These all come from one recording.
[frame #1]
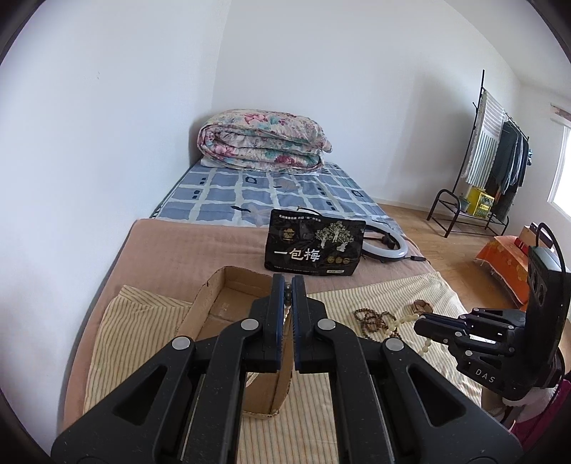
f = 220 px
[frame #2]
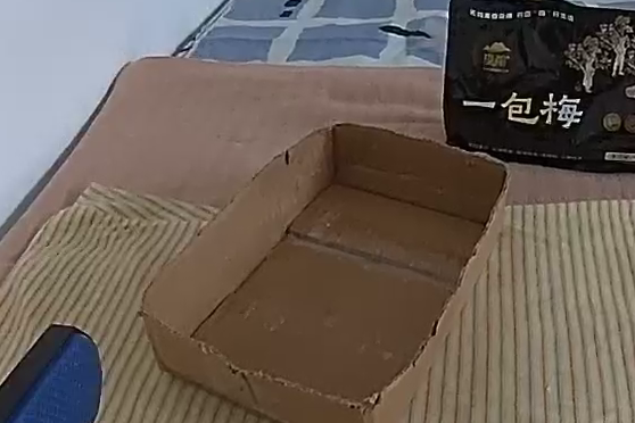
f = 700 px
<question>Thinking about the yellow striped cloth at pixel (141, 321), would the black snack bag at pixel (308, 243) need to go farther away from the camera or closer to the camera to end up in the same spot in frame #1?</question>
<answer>closer</answer>
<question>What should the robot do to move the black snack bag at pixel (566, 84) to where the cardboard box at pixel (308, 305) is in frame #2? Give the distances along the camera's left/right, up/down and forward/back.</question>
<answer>left 224 mm, down 170 mm, back 139 mm</answer>
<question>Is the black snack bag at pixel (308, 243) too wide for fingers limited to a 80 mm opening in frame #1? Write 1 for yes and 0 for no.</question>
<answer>1</answer>
